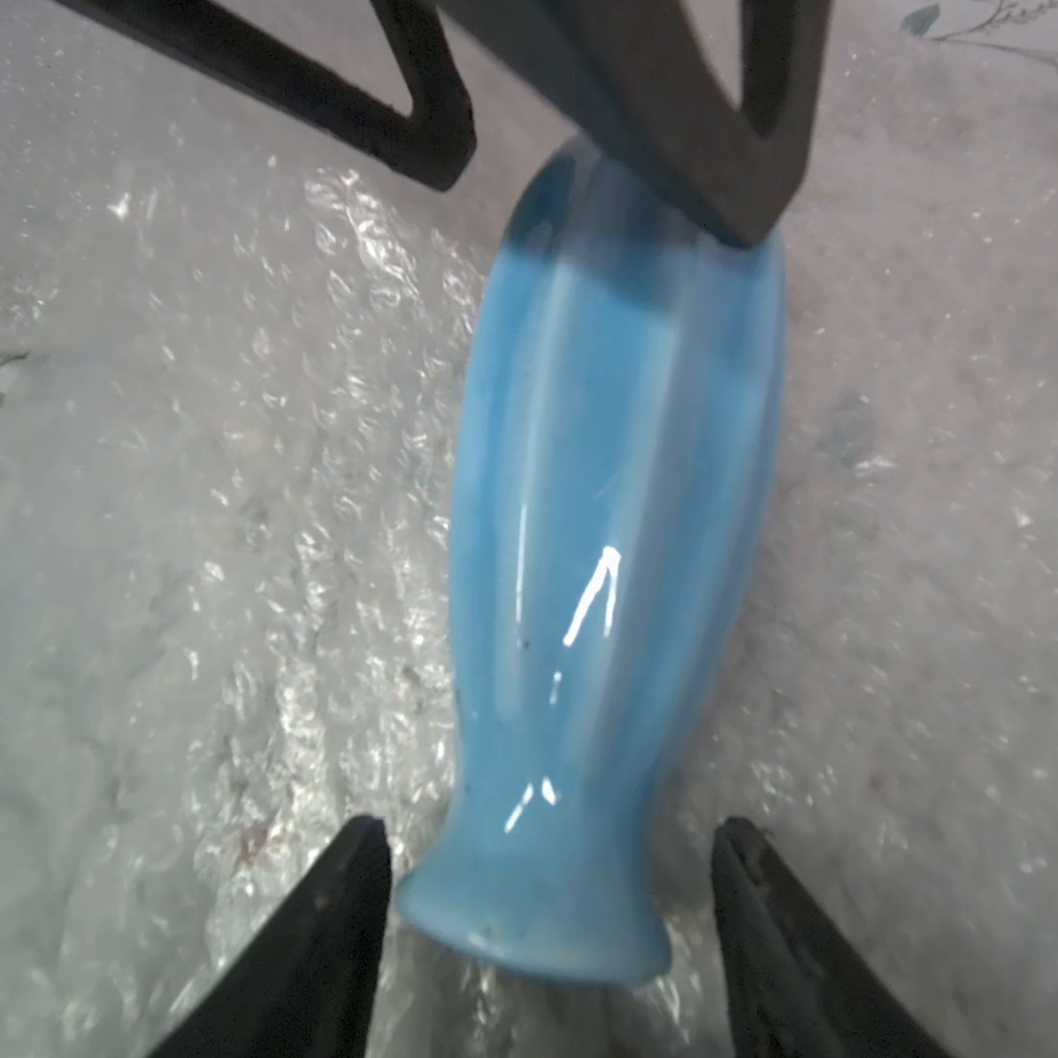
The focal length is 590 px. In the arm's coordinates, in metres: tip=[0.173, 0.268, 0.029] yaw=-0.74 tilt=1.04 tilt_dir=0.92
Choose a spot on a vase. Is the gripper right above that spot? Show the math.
Vase: at (616, 548)
Spot straight below the gripper: (552, 855)
Gap right in the image ~ 0.013 m
Gap up in the image ~ 0.032 m
Image right, in the arm's axes = (cos(yaw), sin(yaw)) = (cos(-0.74), sin(-0.74)) = (0.738, -0.674)
Image up, in the arm's axes = (-sin(yaw), cos(yaw)) = (0.674, 0.738)
Move = gap right * image right + gap up * image up = 0.013 * (0.738, -0.674) + 0.032 * (0.674, 0.738) = (0.031, 0.015) m
Goal = tip + move = (0.173, 0.268) + (0.031, 0.015) = (0.204, 0.283) m
Distance to move = sqrt(0.031**2 + 0.015**2) = 0.034 m
Lined up (within 0.02 m)? 0.034 >= 0.02, so no
